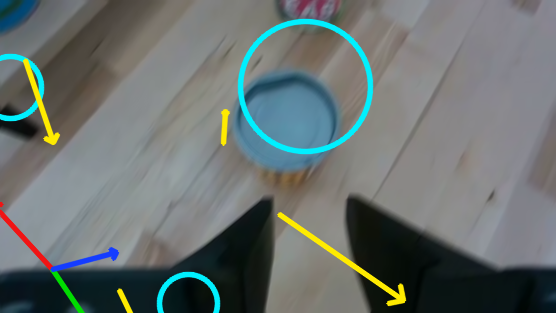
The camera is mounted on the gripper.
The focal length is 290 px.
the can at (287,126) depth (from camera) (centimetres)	18.2
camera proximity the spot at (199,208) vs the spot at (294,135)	spot at (294,135)
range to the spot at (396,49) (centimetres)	25.7
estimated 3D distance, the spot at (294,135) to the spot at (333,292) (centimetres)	11.5
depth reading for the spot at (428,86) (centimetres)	24.9
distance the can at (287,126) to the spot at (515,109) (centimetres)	20.7
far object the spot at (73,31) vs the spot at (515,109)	spot at (515,109)
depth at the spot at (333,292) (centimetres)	20.5
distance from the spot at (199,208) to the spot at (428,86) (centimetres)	21.4
